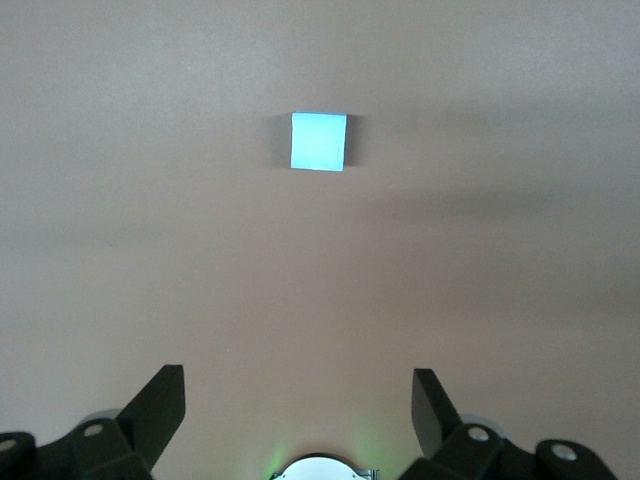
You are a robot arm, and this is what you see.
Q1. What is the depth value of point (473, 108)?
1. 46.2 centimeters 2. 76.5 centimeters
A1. 1

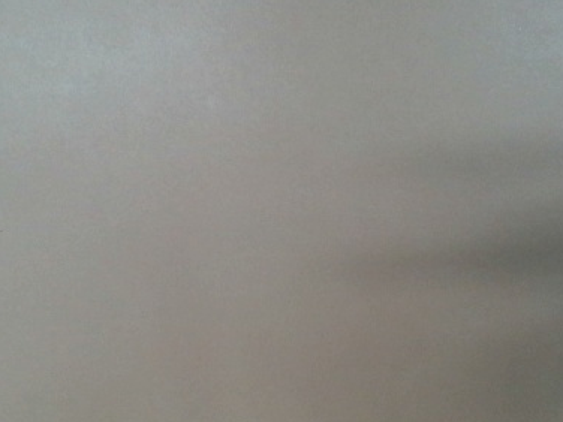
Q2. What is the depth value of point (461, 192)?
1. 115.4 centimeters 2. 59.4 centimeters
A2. 2

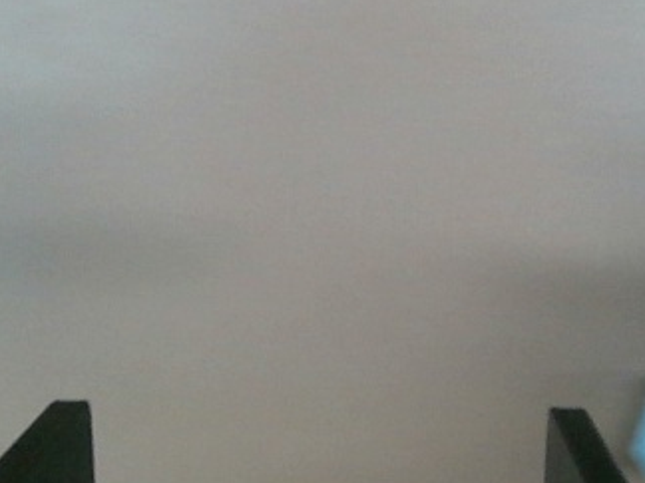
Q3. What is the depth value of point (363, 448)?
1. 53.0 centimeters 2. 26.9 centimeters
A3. 1

